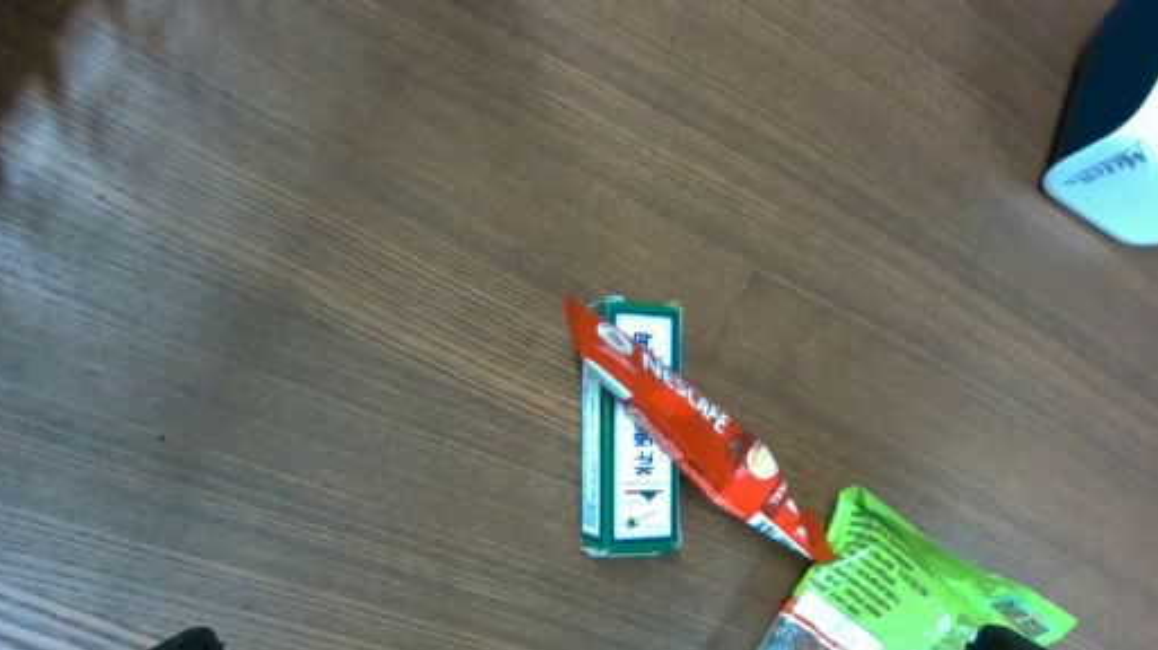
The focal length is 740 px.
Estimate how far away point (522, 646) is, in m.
0.29
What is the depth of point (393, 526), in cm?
27.2
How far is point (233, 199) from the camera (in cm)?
25.8
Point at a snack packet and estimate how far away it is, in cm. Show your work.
Pixel: (721, 454)
Endpoints: (566, 300), (824, 559)
Span in the image = √((824 − 566)² + (559 − 300)²) = 366 px
Physical span ≈ 15.2 cm
Depth = focal length × physical span / span in the image = 740 × 15.2 / 366 = 30.7 cm
